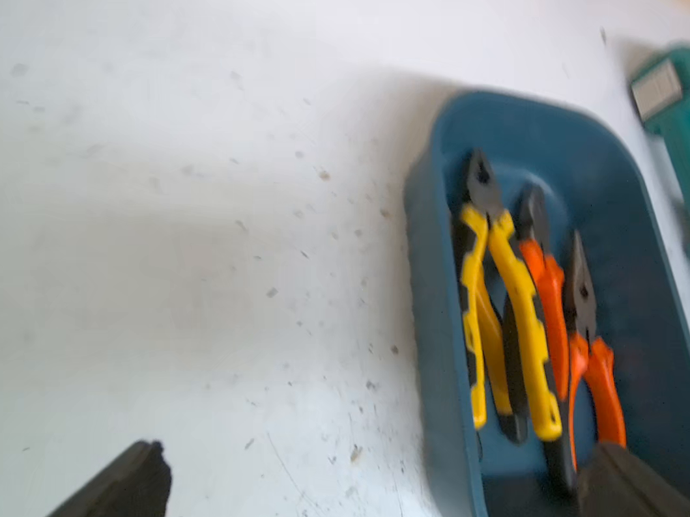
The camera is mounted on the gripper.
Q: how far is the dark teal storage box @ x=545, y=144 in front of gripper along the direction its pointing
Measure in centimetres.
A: 23.3 cm
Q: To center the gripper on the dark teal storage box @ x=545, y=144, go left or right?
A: right
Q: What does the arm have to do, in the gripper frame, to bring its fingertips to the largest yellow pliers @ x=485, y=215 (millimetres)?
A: 68 mm right / 35 mm down / 183 mm forward
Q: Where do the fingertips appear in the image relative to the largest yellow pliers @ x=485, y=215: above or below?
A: below
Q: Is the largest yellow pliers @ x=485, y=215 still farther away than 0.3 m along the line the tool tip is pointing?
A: no
